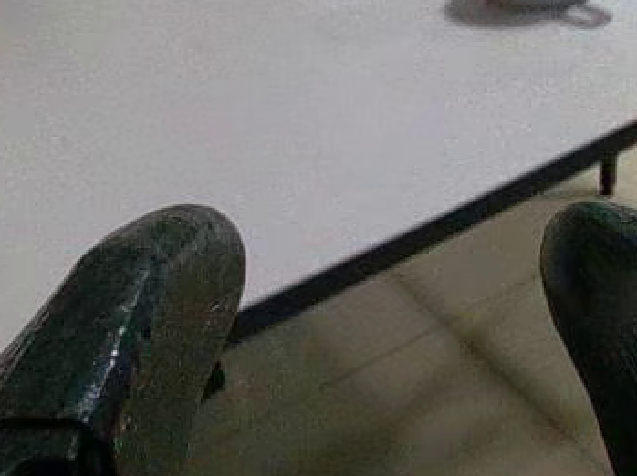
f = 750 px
Quick one: pixel 194,75 nearer the lens than pixel 104,166? Reply YES or NO.

NO

Quick check: how far is pixel 557,28 from pixel 104,166? I need it in centimetres.

28.3 cm

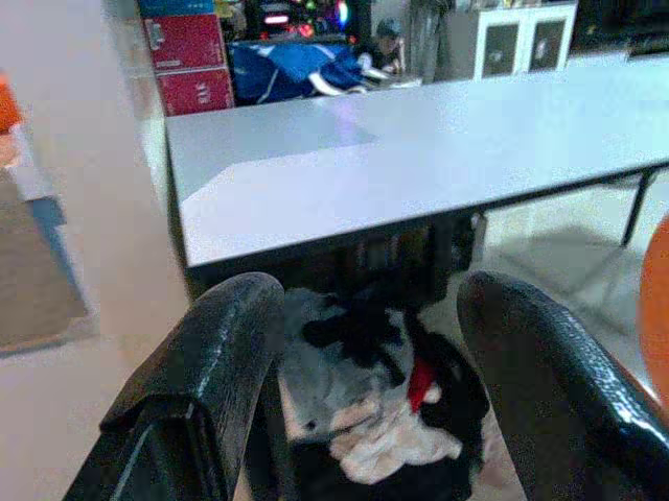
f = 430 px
Quick one: pixel 474,188 nearer the lens than pixel 355,54? Reply YES or NO.

YES

Quick check: how far is pixel 355,54 from pixel 378,368? I need it in centimetres.

99.2 cm

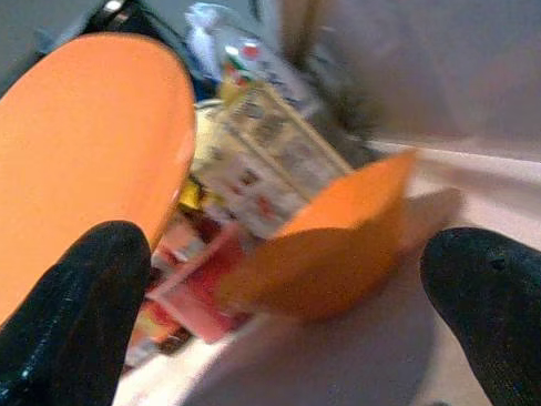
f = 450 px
Quick one: pixel 7,391 nearer the lens than pixel 258,199? Reply YES or NO.

YES

Quick check: how far is pixel 258,199 from pixel 136,276? I need it in centimetres.

38.8 cm

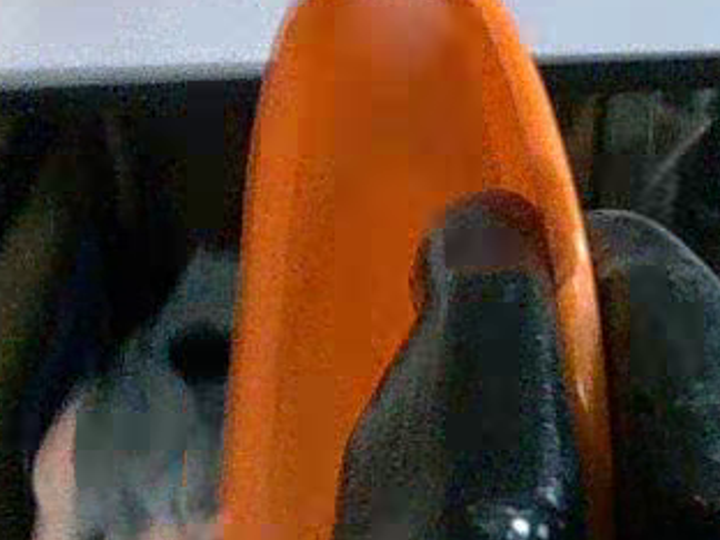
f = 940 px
Quick one: pixel 677,298 nearer the lens than pixel 130,435? Reply YES or NO.

YES

Quick check: how far is pixel 677,298 from pixel 638,402? I need it in centimetres.

1.0 cm

